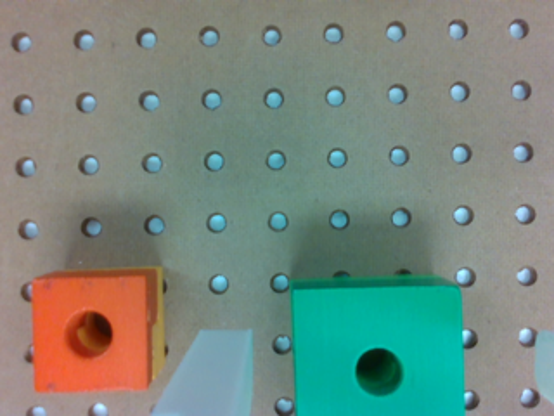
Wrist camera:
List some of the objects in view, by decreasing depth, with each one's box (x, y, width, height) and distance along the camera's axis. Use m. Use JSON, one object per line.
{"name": "orange block", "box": [33, 267, 131, 125], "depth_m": 0.209}
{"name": "green block", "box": [291, 276, 175, 140], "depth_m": 0.188}

